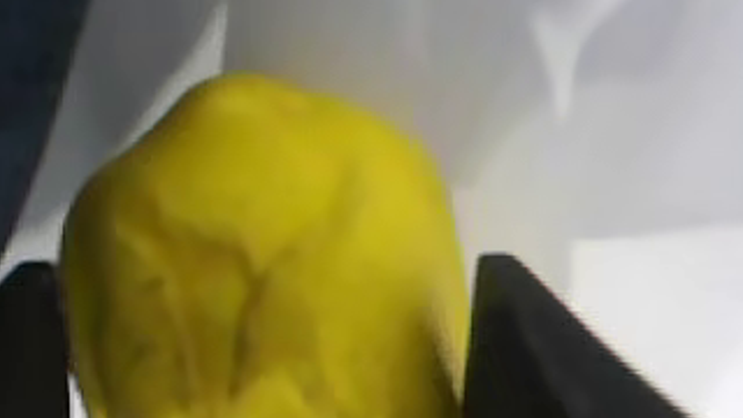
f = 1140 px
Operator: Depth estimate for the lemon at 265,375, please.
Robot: 116 mm.
